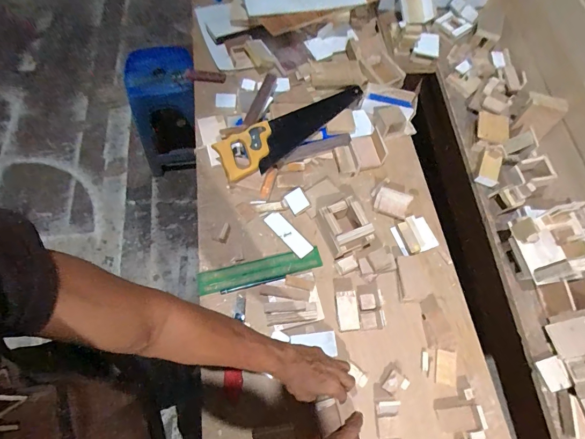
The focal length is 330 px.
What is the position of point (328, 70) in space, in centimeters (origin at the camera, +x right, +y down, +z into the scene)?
(9.1, -38.1, 86.9)

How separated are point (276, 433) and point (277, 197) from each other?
1.501ft

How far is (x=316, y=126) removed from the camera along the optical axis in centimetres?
80.0

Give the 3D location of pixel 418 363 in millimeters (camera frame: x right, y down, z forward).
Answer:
(237, 272, 627)

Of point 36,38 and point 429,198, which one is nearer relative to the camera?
point 429,198

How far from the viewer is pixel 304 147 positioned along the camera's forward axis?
0.786 m

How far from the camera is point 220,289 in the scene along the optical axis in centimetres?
66.7

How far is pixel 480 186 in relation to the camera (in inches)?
30.08

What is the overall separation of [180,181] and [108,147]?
0.420 meters

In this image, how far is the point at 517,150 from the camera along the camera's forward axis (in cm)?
77.6

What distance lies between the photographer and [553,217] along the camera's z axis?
66.3cm

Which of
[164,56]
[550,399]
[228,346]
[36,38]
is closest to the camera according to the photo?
[228,346]

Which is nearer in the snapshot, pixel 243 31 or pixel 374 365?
pixel 374 365

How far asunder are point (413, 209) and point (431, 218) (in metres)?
0.045

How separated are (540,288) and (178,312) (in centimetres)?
68.5

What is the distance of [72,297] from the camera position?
28.7 cm

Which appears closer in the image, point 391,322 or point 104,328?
point 104,328

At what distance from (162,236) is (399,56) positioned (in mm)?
1179

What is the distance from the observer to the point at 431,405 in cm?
60.2

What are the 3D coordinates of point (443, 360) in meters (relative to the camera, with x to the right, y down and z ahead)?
(0.285, 0.267, 0.630)

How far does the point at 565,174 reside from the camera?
30.23 inches

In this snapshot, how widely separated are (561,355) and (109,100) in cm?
187.4

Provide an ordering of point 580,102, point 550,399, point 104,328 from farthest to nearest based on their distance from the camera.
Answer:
1. point 580,102
2. point 550,399
3. point 104,328
